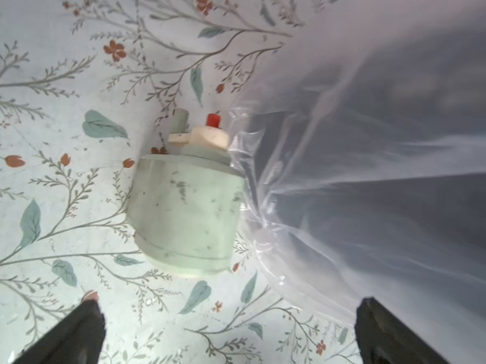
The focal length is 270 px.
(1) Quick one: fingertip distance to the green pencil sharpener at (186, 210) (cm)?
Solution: 6.3
